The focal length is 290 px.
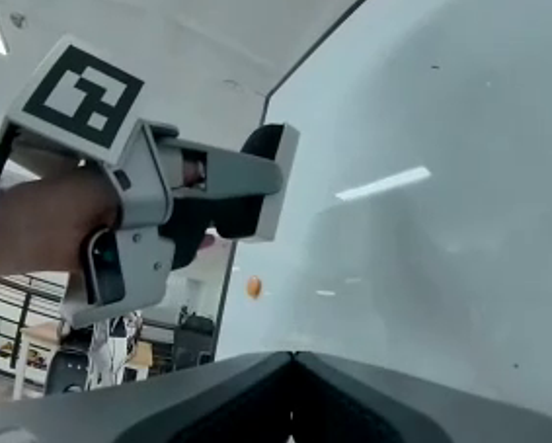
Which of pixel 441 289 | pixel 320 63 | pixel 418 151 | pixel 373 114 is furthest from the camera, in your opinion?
pixel 320 63

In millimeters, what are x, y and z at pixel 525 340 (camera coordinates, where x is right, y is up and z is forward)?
(132, -66, 121)

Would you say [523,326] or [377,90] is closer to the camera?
[523,326]

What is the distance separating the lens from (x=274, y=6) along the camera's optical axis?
7.584 feet

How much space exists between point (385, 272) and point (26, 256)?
24.6 centimetres

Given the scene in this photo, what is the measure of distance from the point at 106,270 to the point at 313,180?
26.5 centimetres

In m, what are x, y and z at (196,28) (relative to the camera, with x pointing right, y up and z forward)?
(-0.853, 1.988, 2.648)

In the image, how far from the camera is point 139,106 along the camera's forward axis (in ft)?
0.490

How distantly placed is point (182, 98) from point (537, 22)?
408.7 cm

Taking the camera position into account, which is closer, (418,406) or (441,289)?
(418,406)

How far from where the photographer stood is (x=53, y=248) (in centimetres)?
14.8

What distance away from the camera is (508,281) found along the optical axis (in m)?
0.139

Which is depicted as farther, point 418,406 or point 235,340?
point 235,340

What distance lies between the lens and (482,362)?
0.138 m

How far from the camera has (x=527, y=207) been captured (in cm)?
13.9

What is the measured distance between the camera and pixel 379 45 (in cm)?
32.2

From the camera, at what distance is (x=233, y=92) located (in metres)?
3.468

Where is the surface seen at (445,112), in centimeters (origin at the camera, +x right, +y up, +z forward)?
(14.0, 9.0, 21.1)

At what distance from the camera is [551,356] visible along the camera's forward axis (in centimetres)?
10.7

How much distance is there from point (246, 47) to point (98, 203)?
10.629 feet

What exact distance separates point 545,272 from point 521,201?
0.045 m

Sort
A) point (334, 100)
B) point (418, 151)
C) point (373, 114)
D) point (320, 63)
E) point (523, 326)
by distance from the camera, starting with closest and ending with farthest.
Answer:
point (523, 326) → point (418, 151) → point (373, 114) → point (334, 100) → point (320, 63)

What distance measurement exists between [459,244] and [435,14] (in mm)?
251
